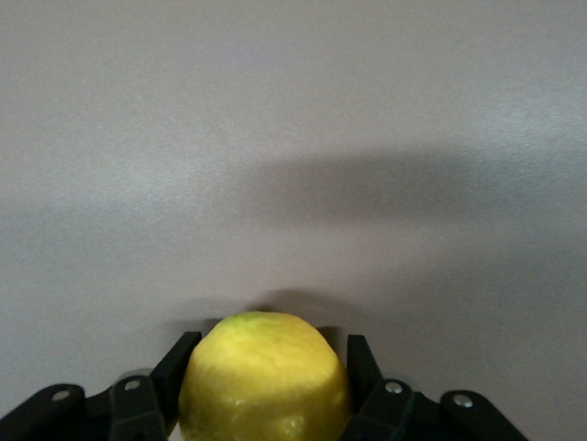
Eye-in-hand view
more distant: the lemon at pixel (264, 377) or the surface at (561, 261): The surface at (561, 261)
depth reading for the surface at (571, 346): 15.6 cm
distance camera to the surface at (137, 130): 15.3 cm
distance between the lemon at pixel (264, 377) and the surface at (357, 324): 6.0 cm
